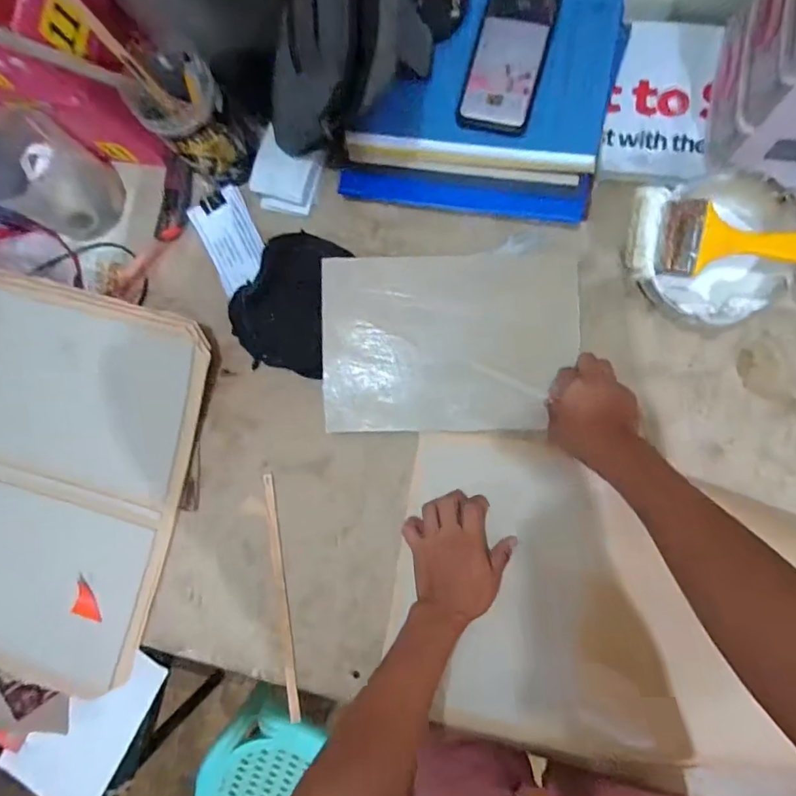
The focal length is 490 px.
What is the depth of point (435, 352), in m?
0.57
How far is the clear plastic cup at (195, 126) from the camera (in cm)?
55.6
